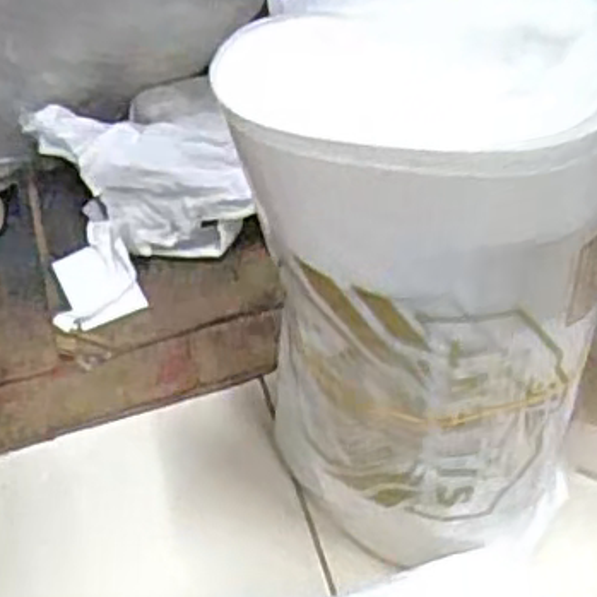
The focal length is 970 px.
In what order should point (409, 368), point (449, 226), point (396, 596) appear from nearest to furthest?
point (449, 226) < point (409, 368) < point (396, 596)

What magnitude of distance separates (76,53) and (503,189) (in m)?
0.364

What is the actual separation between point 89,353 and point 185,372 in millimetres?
60

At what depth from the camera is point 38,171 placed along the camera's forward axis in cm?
67.2

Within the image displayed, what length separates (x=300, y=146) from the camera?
313mm

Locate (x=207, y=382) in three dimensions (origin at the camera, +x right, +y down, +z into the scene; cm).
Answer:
(-5.2, 4.9, 56.5)

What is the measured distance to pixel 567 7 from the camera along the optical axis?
349 millimetres

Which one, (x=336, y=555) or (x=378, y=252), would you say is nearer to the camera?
(x=378, y=252)

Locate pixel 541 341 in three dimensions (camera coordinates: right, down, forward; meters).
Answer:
(0.093, 0.016, 0.365)

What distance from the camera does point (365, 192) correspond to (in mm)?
316

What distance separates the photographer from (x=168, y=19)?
566 mm

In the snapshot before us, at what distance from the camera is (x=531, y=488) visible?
42.9 centimetres

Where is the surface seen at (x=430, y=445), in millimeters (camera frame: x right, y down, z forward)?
(54, 60, 393)

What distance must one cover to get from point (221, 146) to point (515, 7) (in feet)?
0.878

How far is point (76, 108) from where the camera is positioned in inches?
25.54

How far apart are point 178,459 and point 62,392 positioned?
7.9 centimetres

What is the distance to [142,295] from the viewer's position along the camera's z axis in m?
0.605

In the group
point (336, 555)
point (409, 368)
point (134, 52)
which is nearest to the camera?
point (409, 368)

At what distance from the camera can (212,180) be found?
0.597 metres

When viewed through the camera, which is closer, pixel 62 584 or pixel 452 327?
pixel 452 327

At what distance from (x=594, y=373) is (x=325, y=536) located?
161 millimetres

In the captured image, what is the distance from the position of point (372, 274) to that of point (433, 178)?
2.06 inches

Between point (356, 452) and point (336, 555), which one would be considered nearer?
point (356, 452)
